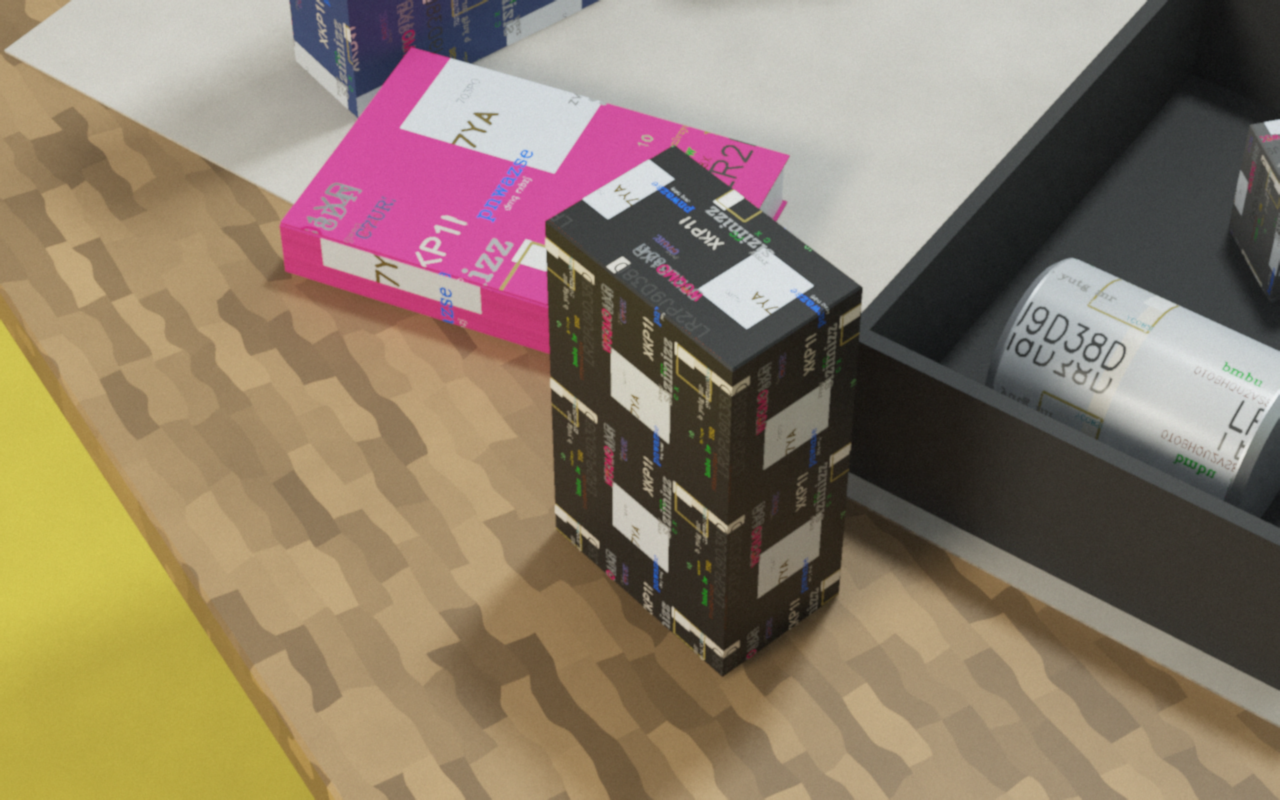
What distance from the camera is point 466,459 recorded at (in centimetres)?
113.9

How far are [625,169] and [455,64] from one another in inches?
4.04

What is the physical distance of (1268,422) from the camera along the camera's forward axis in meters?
1.053

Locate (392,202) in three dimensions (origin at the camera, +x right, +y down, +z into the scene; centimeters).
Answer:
(-10.5, -8.4, 119.9)

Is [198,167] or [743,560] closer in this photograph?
[743,560]

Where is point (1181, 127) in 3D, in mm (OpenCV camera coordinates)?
(242, -122, 1269)

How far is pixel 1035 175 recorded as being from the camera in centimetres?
116.9

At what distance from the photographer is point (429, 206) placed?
3.930 ft

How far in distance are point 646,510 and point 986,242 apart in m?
0.206

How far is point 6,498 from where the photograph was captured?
2030 mm

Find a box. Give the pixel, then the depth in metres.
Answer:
(700, 404), 0.970 metres

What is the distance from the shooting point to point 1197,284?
1.201 meters

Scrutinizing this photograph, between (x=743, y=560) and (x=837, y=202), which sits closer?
(x=743, y=560)

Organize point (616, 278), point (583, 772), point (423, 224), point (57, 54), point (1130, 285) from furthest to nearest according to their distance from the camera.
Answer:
point (57, 54) → point (423, 224) → point (1130, 285) → point (583, 772) → point (616, 278)

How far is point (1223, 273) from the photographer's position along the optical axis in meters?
1.205

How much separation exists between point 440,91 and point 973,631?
1.159 feet

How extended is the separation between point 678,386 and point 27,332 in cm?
34.6

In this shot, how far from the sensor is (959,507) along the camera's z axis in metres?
1.104
